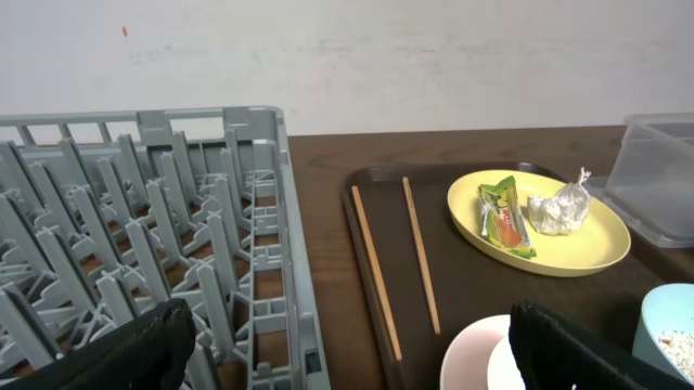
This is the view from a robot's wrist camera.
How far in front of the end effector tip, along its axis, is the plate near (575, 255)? About 218 millimeters
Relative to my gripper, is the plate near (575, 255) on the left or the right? Right
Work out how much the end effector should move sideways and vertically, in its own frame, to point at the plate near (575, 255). Right by 226 millimeters, down by 136 millimeters
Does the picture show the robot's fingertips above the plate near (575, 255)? No
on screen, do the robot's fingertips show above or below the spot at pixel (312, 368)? Above
